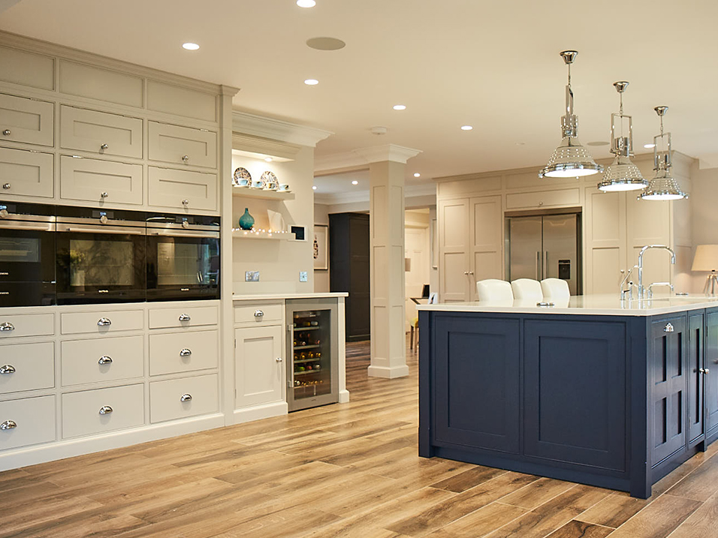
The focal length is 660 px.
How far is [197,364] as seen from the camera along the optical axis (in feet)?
15.3

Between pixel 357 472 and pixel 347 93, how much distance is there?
2822 mm

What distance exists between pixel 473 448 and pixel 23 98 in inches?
129

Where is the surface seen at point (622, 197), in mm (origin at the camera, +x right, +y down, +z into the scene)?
(3117, -842, 7700)

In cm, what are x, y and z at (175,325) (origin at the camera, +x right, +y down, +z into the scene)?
(-126, 39, 452)

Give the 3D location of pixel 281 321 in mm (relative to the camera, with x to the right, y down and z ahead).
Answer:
(-618, 418, 5234)

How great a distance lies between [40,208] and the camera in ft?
12.7

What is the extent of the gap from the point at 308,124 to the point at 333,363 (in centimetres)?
218

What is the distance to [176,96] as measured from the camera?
463 centimetres

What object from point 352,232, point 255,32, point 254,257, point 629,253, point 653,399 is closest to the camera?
point 653,399

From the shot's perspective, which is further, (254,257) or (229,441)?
(254,257)

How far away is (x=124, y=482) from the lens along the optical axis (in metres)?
3.49

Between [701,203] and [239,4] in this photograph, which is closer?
[239,4]

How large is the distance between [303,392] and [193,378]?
1133mm

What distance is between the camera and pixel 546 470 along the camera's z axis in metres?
3.49

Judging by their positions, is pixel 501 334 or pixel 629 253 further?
pixel 629 253

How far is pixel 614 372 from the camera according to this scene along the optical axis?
3.22 m

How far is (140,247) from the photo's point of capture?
4.38m

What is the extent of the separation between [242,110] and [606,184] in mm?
2964

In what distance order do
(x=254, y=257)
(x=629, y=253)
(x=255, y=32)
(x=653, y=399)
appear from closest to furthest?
(x=653, y=399) < (x=255, y=32) < (x=254, y=257) < (x=629, y=253)

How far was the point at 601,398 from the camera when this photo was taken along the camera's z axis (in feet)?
10.7

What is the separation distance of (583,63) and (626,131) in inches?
85.0

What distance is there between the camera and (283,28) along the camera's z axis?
12.3 feet
